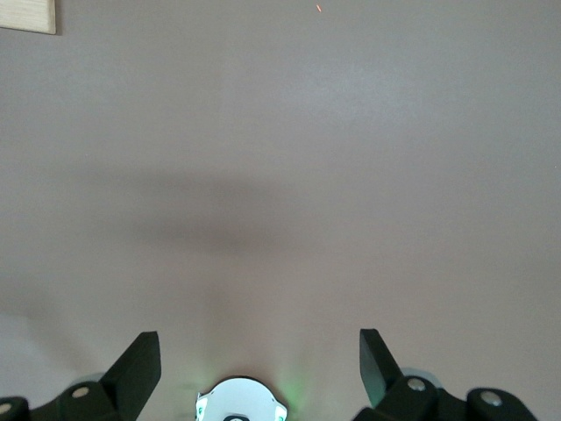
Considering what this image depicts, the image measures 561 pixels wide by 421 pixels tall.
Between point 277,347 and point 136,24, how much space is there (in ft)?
2.058

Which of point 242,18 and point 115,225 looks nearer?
point 242,18

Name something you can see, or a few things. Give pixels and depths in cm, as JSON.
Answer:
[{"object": "bare table", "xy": [280, 175], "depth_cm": 59.0}]

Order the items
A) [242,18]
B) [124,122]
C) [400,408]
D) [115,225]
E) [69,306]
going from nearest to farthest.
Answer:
[400,408] < [242,18] < [124,122] < [115,225] < [69,306]

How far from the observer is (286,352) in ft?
2.219

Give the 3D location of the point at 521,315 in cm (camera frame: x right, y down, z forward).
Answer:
(45.7, 19.7, 64.1)

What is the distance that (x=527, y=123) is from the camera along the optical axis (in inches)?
21.91

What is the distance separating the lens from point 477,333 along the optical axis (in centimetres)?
65.3

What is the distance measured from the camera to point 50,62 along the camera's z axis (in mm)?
556

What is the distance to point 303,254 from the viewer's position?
625 millimetres

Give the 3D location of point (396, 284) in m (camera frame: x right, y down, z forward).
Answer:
(0.213, 0.136, 0.633)

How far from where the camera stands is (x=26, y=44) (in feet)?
1.806

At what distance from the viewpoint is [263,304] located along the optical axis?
652 mm

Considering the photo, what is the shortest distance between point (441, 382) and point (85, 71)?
2.887 ft

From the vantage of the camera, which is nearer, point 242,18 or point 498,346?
point 242,18

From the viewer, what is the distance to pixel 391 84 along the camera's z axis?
548 millimetres

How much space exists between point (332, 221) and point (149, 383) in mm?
494

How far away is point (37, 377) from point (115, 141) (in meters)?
0.538
